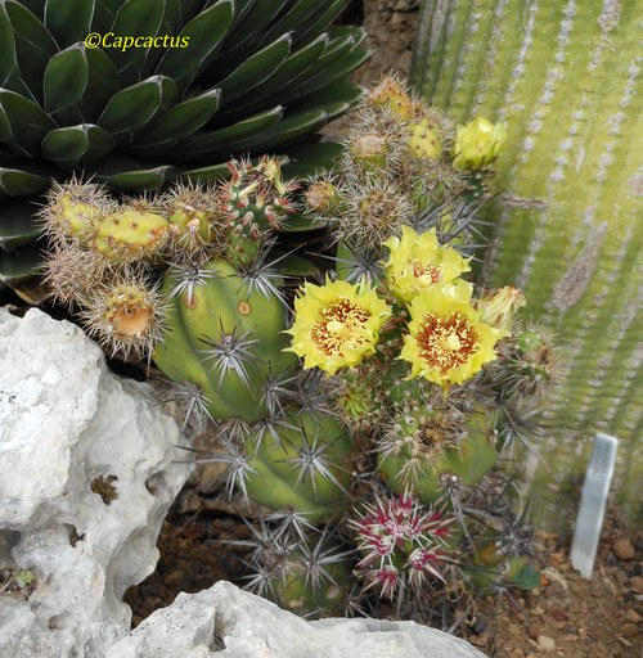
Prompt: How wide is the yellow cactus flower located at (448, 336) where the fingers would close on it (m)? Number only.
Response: 0.059

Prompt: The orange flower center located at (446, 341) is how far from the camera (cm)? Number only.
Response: 53.9

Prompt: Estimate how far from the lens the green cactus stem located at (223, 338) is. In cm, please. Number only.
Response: 62.0

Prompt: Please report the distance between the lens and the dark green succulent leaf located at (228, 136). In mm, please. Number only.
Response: 695

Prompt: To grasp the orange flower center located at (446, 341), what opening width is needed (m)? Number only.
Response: 0.033

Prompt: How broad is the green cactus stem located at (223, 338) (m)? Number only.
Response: 0.089

